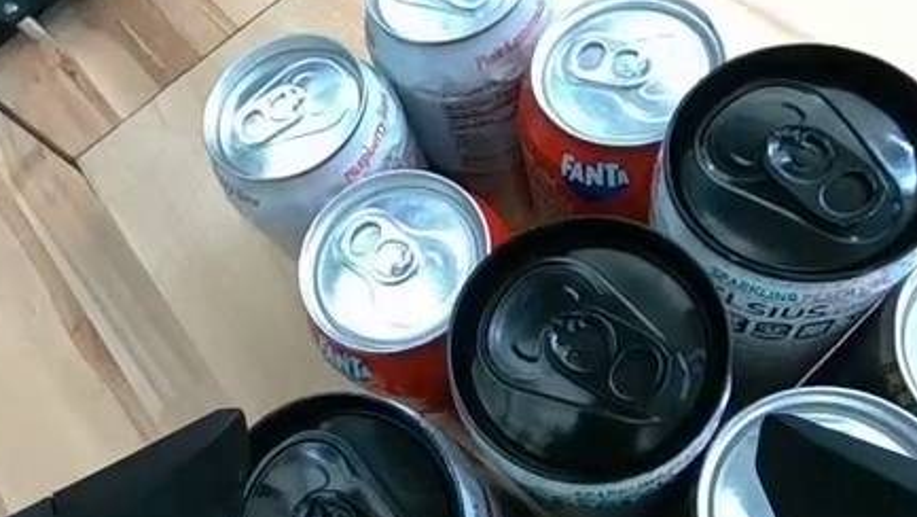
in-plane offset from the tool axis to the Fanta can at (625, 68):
right: 1 inch, up: 2 inches
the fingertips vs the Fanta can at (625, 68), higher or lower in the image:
lower
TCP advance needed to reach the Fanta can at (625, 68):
4 inches
